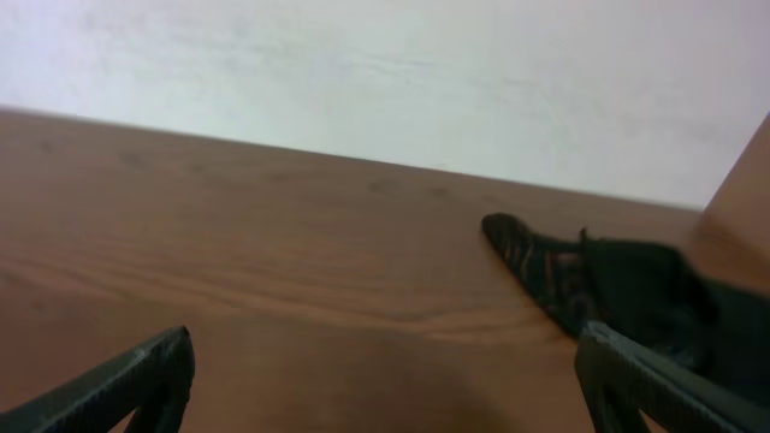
Is the dark garment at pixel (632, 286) less than 20 centimetres from where the fingers end? no
